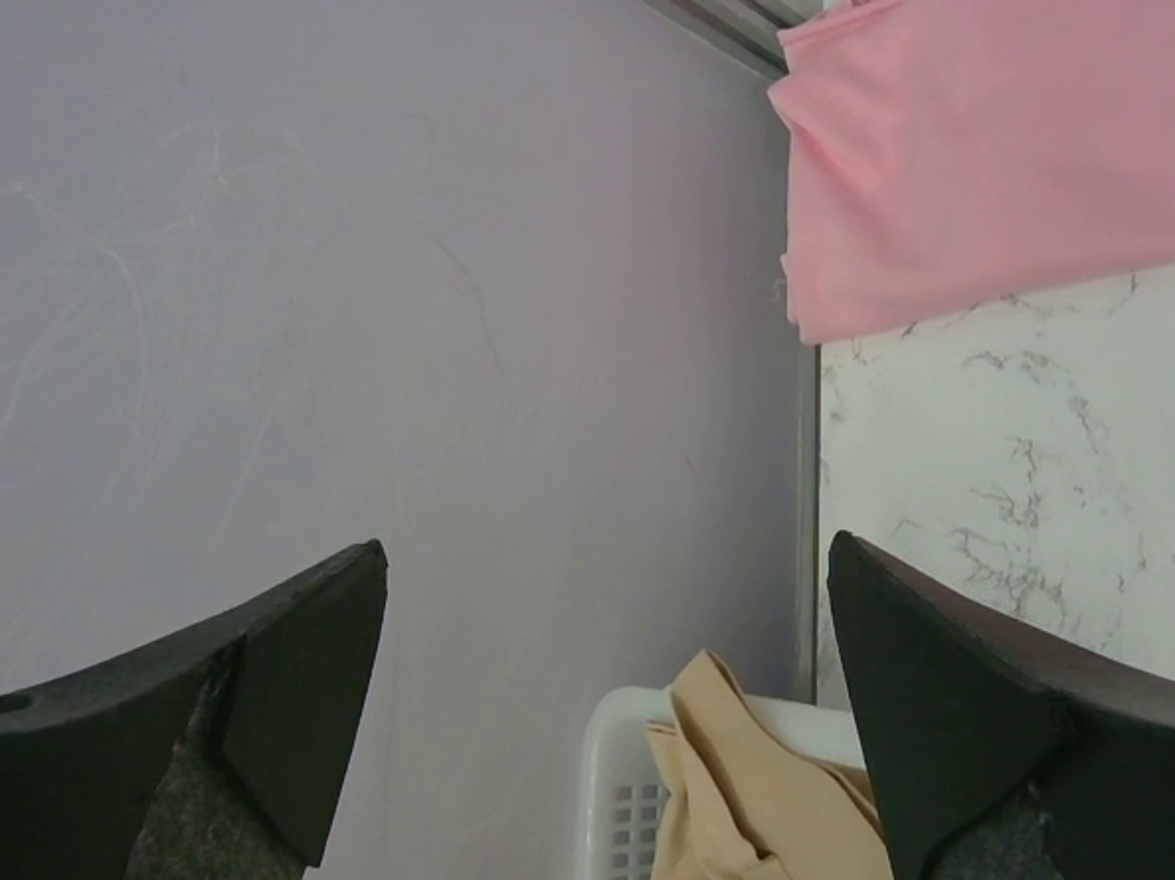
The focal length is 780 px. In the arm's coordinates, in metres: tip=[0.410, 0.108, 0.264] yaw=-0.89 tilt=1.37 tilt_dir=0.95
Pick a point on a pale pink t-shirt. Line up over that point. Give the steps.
Pale pink t-shirt: at (999, 139)
Where the gripper would land: (1144, 643)
Error right in the picture ≈ 0.005 m, after correcting for the viewing angle (in raw pixels, the point is left of the landing spot)
Error up in the picture ≈ 0.211 m
Picture right, in the arm's axes = (cos(yaw), sin(yaw)) = (cos(-0.89), sin(-0.89)) = (0.629, -0.777)
Picture up, in the arm's axes = (-sin(yaw), cos(yaw)) = (0.777, 0.629)
Move = error right * picture right + error up * picture up = 0.005 * (0.629, -0.777) + 0.211 * (0.777, 0.629) = (0.167, 0.129) m
New position = tip + move = (0.410, 0.108) + (0.167, 0.129) = (0.577, 0.237) m
Length of the move = sqrt(0.167^2 + 0.129^2) = 0.211 m
Lined up already (within 0.02 m)? 0.211 >= 0.02, so no
